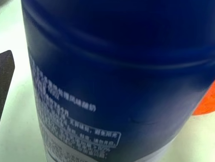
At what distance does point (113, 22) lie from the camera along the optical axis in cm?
4.8

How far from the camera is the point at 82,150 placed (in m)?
0.073

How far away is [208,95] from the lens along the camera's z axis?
158 millimetres

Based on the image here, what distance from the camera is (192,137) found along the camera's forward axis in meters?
0.194

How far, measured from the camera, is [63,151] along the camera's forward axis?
0.263 feet

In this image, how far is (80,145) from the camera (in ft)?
0.236

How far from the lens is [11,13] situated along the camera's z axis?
0.240 meters

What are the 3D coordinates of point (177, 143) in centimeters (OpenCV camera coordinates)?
(4.7, 4.2, 19.0)

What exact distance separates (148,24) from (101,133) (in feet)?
0.100

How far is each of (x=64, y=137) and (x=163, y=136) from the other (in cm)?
2.7

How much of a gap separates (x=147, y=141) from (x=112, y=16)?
3.9 centimetres

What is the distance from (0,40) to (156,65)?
19.8 cm

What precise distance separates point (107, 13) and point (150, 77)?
0.049 feet

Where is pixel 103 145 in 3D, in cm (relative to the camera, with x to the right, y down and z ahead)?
(-0.1, 1.6, 7.1)

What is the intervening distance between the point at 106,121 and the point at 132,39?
22 mm

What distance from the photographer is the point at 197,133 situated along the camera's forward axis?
7.70 inches

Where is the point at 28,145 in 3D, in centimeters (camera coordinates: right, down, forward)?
(-5.1, 4.1, 17.8)

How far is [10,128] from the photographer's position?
0.597 ft
